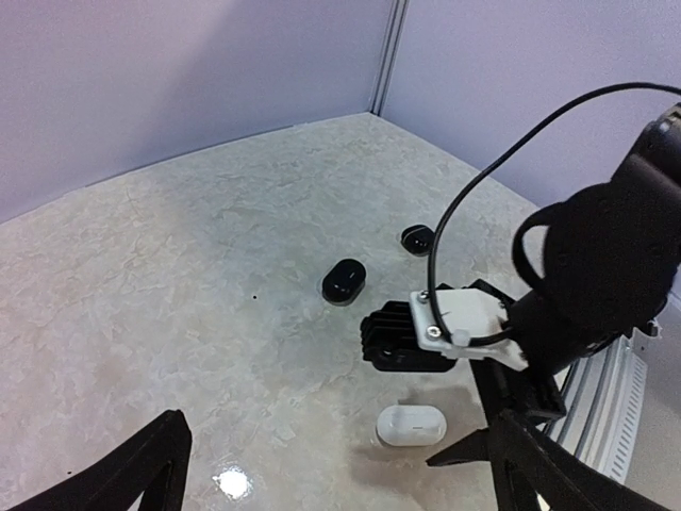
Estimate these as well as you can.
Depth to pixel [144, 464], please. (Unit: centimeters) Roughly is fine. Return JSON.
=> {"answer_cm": 7}
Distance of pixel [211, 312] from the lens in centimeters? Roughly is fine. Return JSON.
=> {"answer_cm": 38}
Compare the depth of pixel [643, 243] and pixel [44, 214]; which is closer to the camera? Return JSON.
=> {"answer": "pixel [643, 243]"}
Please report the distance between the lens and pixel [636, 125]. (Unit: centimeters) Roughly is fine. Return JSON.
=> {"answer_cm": 54}
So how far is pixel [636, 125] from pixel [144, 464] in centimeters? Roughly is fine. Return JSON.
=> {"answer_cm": 87}
